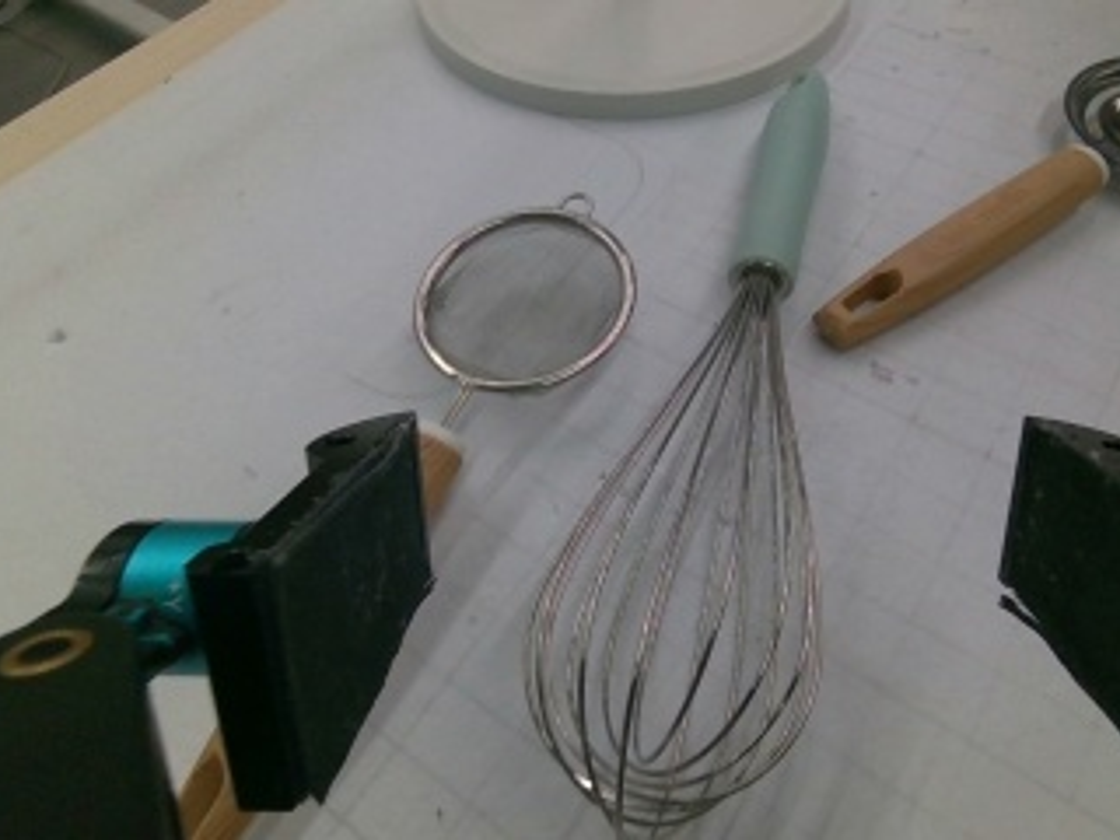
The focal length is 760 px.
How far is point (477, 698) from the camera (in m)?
0.193
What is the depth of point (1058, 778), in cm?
17.9
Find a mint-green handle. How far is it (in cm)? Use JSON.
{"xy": [782, 180], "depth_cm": 26.2}
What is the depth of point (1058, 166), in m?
0.262
